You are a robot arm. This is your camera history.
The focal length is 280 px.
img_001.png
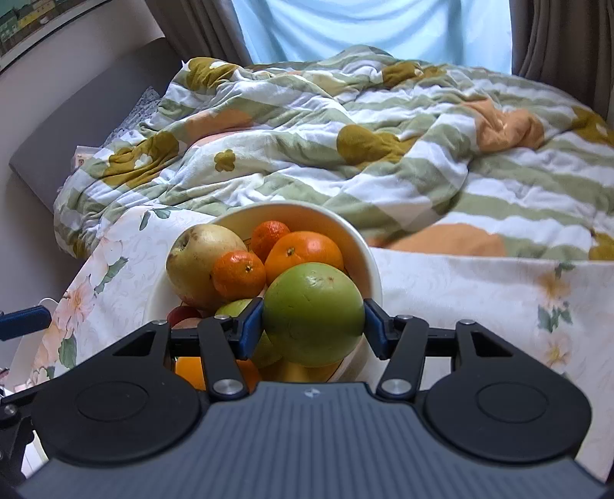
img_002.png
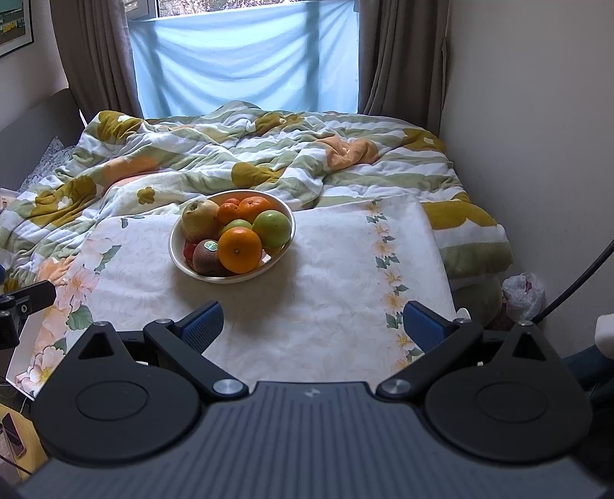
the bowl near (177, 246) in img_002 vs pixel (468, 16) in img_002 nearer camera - the bowl near (177, 246) in img_002
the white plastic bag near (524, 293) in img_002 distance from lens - 25.4 in
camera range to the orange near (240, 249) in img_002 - 13.4 in
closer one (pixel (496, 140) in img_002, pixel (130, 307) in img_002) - pixel (130, 307) in img_002
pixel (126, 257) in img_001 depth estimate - 12.8 in
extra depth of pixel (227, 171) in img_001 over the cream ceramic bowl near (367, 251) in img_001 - 19.3 in
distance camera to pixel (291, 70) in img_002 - 54.3 in
